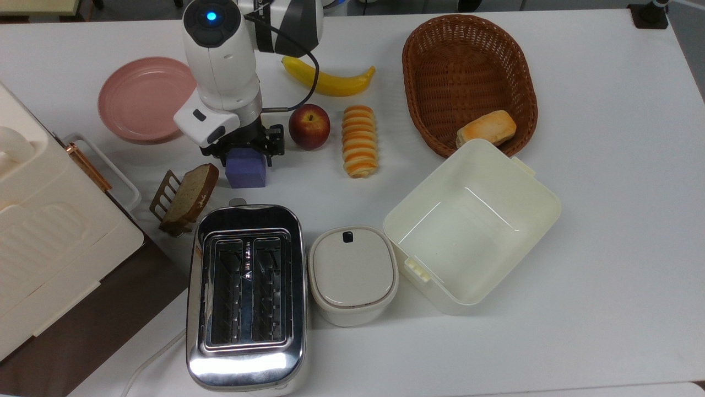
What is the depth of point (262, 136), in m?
0.813
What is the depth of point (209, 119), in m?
0.694
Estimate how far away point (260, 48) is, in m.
0.699
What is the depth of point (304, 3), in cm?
65.1
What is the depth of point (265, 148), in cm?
84.5
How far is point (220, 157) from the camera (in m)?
0.868
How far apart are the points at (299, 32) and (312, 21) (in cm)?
2.4
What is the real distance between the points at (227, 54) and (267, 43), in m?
0.100
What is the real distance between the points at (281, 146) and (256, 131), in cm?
6.9
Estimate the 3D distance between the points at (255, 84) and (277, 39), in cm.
6.8
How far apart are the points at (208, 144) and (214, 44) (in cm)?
16.5
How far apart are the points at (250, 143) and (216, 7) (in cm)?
26.1
